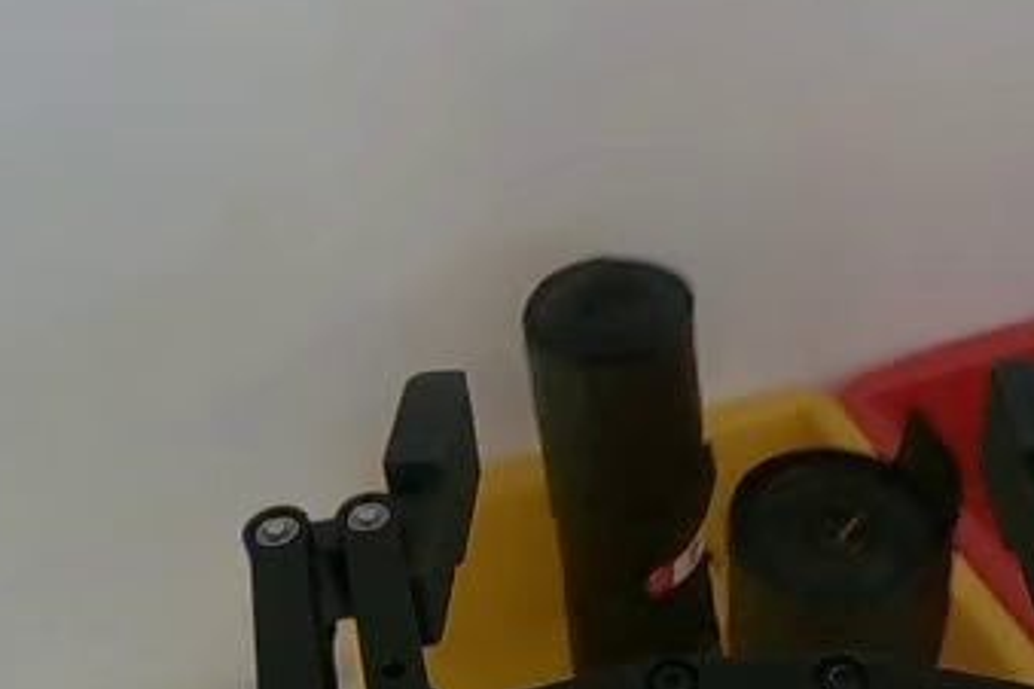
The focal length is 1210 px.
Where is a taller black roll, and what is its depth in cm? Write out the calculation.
Pixel: (608, 327)
Endpoints: (548, 470), (705, 450)
Apparent span = sqrt((705 - 548)**2 + (470 - 450)**2) = 158 px
Actual span ~ 4.2 cm
Depth = focal length * actual span / apparent span = 1210 * 4.2 / 158 = 32.2 cm
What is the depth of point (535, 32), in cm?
32.5
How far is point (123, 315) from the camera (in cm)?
31.2
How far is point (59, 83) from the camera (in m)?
0.276
